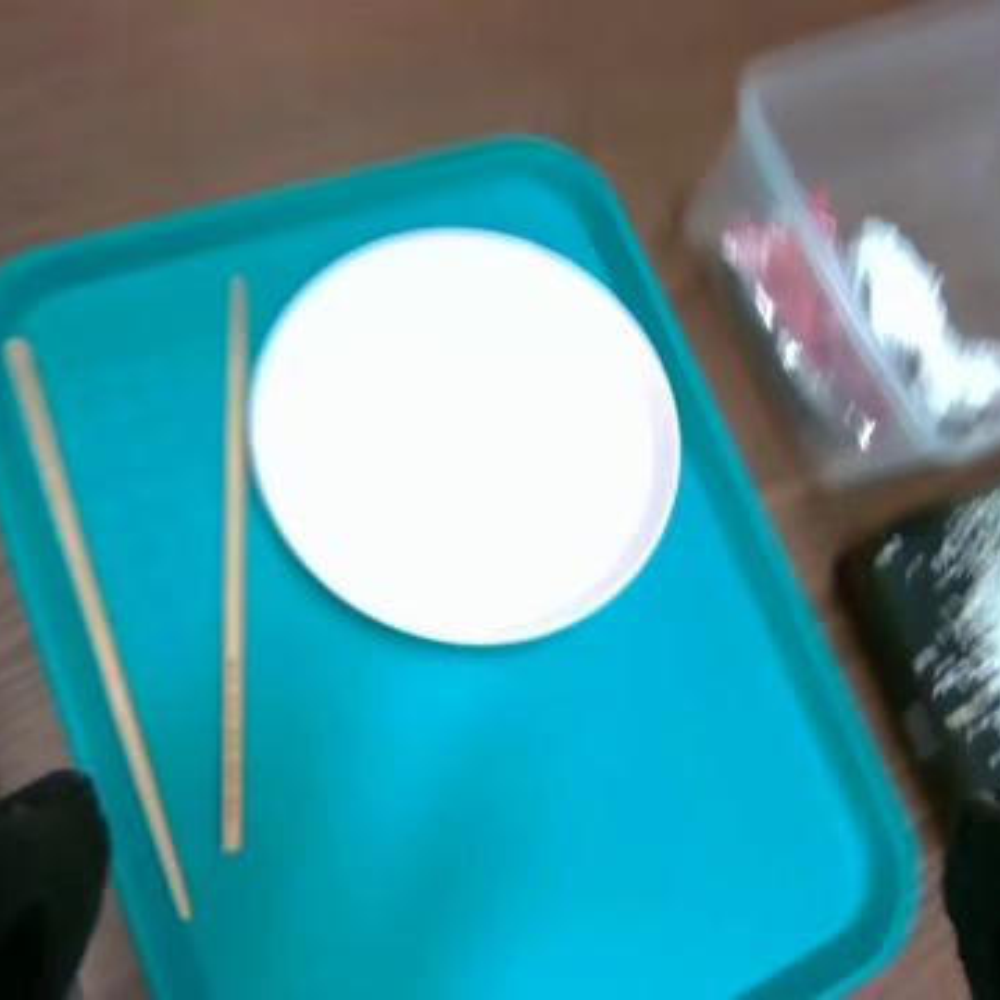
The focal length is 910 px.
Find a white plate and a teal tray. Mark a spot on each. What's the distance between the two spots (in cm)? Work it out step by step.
White plate: pixel (468, 440), depth ≈ 40.4 cm
Teal tray: pixel (573, 815), depth ≈ 37.8 cm
Offset in the image plane ≈ 16.5 cm
Depth offset = 40.4 - 37.8 = 2.6 cm
Total distance = sqrt(offset in the image plane^2 + depth offset^2) = sqrt(16.5^2 + 2.6^2) = 16.7 cm
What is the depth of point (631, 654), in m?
0.402
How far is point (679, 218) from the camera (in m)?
0.470
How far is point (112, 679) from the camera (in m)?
0.348
